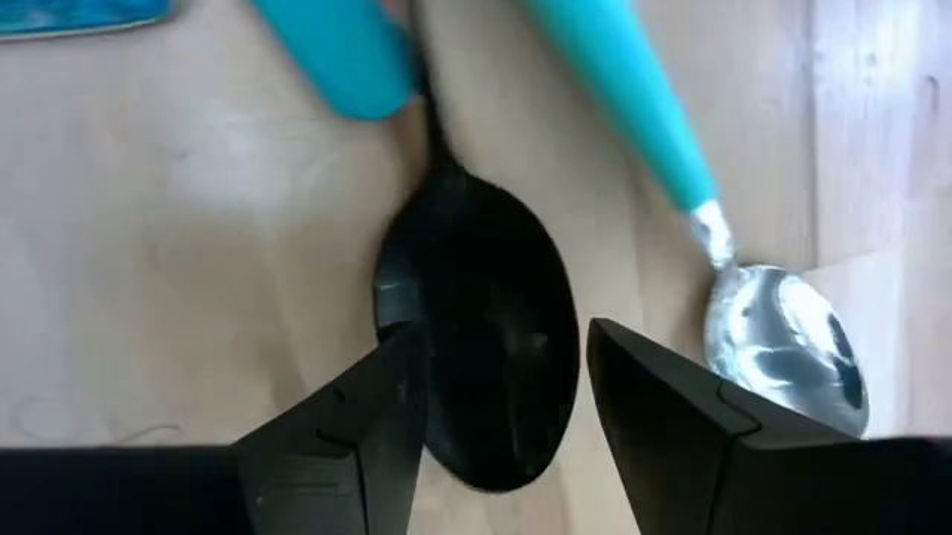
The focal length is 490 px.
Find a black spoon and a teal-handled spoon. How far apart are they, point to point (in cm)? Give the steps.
Black spoon: at (491, 349), depth ≈ 11.0 cm
Teal-handled spoon: at (671, 149), depth ≈ 11.4 cm
Difference in the image plane ≈ 6.3 cm
Depth difference = 11.4 - 11.0 = 0.4 cm
Total distance = √(difference in the image plane² + depth difference²) = √(6.3² + 0.4²) = 6.3 cm
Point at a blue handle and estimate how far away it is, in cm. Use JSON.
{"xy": [335, 54], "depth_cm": 9.7}
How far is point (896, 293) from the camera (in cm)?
14.9
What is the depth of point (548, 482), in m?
0.139
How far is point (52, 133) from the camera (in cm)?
9.4
